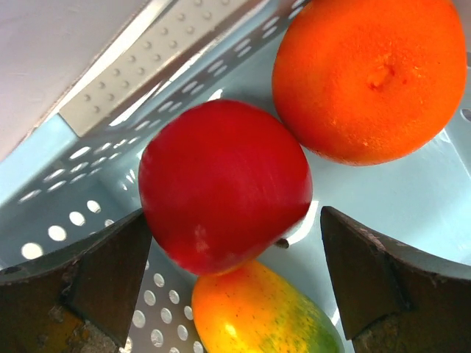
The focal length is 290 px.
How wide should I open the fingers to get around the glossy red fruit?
7.2 cm, roughly.
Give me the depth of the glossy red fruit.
I'd estimate 10.6 cm.
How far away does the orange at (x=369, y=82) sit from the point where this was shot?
I'd say 10.3 cm.
